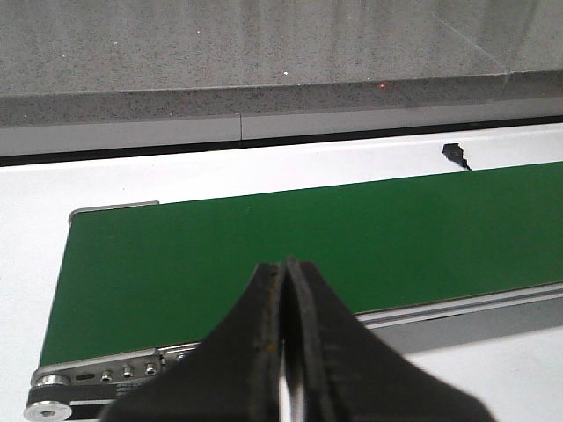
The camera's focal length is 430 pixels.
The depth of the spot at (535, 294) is 35 cm.
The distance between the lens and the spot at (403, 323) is 34 cm.
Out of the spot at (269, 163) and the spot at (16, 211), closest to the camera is the spot at (16, 211).
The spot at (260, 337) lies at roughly 8 cm from the camera.
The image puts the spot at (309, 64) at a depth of 60 cm.
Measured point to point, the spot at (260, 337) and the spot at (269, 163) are 51 cm apart.
